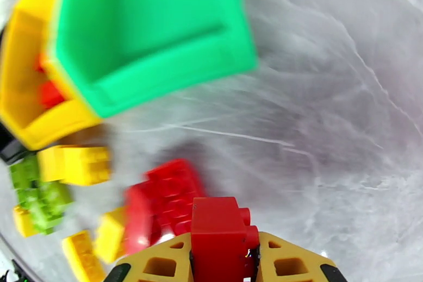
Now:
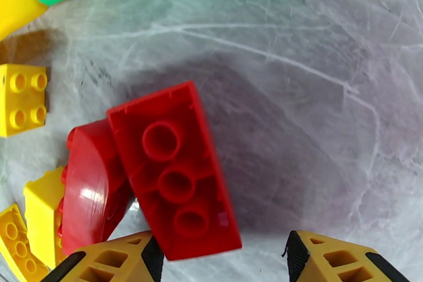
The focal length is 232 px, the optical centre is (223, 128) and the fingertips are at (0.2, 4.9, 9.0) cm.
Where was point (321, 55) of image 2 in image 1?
[260, 127]
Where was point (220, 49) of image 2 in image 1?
[200, 134]
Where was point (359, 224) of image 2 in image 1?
[317, 237]
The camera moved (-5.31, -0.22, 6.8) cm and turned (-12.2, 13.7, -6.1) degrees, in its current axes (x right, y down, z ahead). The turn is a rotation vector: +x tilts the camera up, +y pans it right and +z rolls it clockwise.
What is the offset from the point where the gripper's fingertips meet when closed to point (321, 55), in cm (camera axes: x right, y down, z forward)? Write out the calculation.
Match in image 1: (260, 127)
Lens distortion: too large to triangulate
Depth by eye ≈ 9.1 cm
Right of the camera ≈ 4.3 cm
Down from the camera ≈ -3.2 cm
Offset = (right, down, depth) - fingertips = (4.3, -3.2, 9.1) - (0.2, 4.9, 9.0) = (4.1, -8.1, 0.1) cm
Between the fingers? no
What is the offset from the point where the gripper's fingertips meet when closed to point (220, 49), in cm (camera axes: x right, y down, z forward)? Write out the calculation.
Match in image 1: (200, 134)
Lens distortion: small
Without the rotation = (200, 134) rotated by (12.2, -13.7, 6.1) degrees = (143, 77)
Disparity in x = 143 - 220 = -77 px
Pixels from centre = 143 - 223 = -80 px
Depth = (focal length × move right - pixels from centre × move ahead) / disparity = (232 × (-5.31) - (-80) × 6.8) / (-77) = (-1231.92 - (-544)) / (-77) = -687.92 / (-77) = 8.9 cm
Right of the camera ≈ -0.1 cm
Down from the camera ≈ -3.2 cm
Offset = (right, down, depth) - fingertips = (-0.1, -3.2, 8.9) - (0.2, 4.9, 9.0) = (-0.3, -8.1, -0.1) cm
Between the fingers? no
